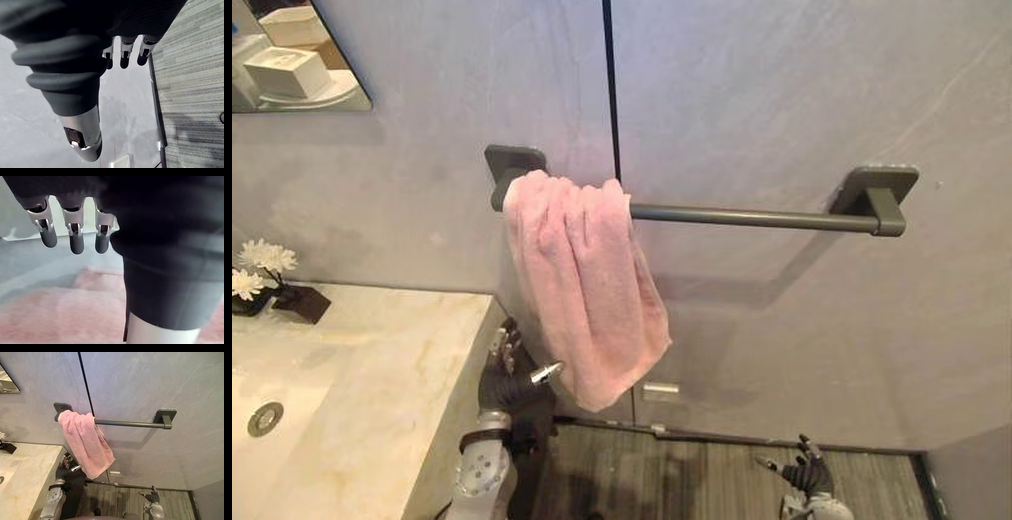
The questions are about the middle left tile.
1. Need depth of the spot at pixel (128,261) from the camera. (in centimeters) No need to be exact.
6 centimeters
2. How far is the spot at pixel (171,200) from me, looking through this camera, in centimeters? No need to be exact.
5 centimeters
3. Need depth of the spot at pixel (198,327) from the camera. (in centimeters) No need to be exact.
6 centimeters
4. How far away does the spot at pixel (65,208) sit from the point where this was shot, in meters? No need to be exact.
0.14 meters
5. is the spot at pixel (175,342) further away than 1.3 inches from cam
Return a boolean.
true
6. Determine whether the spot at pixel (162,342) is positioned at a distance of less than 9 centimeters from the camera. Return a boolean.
true
